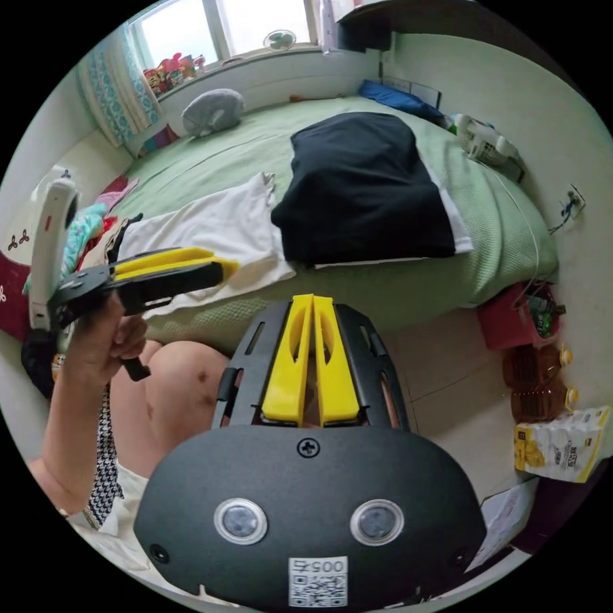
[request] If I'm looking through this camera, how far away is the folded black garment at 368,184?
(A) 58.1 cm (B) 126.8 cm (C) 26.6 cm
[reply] (C)
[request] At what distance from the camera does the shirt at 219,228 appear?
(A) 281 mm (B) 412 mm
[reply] (B)
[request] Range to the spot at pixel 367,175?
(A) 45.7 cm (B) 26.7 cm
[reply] (B)
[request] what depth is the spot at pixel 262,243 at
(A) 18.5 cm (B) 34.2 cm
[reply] (B)
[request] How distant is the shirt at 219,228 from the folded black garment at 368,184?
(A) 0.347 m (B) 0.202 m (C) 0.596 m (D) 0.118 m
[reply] (A)
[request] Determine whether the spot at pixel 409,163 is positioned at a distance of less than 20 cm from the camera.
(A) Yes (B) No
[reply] (B)
